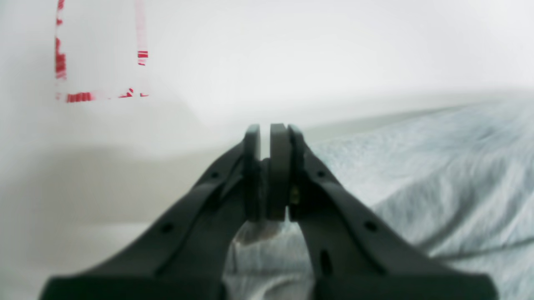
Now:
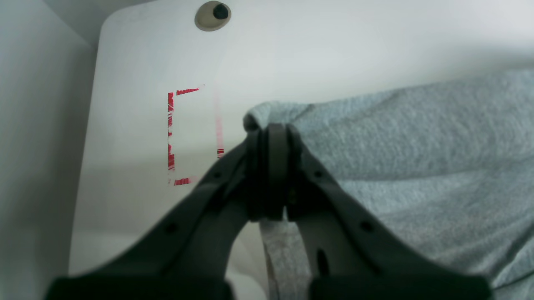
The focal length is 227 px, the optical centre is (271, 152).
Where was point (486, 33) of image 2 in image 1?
out of view
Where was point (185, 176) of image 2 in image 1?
[85, 89]
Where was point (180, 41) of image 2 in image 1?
out of view
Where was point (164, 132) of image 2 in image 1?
[50, 18]
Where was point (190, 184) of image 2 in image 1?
[93, 101]
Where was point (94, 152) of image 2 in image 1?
out of view
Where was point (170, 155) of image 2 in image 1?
[59, 55]
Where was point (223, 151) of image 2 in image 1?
[147, 54]
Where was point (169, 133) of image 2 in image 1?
[58, 21]
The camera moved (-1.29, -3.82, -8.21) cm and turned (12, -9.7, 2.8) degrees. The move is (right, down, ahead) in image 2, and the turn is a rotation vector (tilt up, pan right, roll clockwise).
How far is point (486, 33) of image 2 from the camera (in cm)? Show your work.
In image 1: out of view, so can't triangulate
Depth ≈ 31.0 cm
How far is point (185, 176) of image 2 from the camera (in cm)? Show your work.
In image 1: (85, 89)
Lens distortion: small
Without the rotation = (85, 89) rotated by (-12, 9.7, -2.8) degrees = (145, 149)
Parallax in x = 145 − 185 = -40 px
Pixels from centre = 145 − 271 = -126 px
Depth = (focal length × move right − pixels from centre × move ahead) ÷ parallax = (227 × (-1.29) − (-126) × (-8.21)) ÷ (-40) = (-292.83 − 1034.46) ÷ (-40) = -1327.29 ÷ (-40) = 33.2 cm
